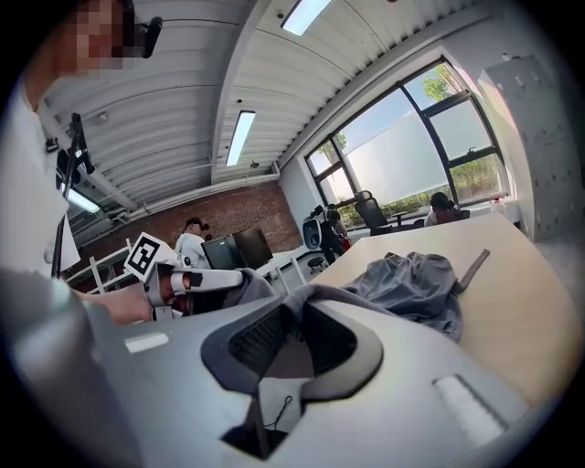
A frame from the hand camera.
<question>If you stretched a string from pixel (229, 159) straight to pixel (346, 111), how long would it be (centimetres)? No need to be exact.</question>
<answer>215 centimetres</answer>
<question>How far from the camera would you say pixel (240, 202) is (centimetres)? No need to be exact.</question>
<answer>331 centimetres</answer>
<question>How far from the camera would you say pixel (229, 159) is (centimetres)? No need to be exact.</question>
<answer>197 centimetres</answer>
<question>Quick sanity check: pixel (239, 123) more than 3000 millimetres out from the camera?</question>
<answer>no</answer>
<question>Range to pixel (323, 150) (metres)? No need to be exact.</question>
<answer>2.84 metres</answer>
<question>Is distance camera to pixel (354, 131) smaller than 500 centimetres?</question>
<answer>yes</answer>
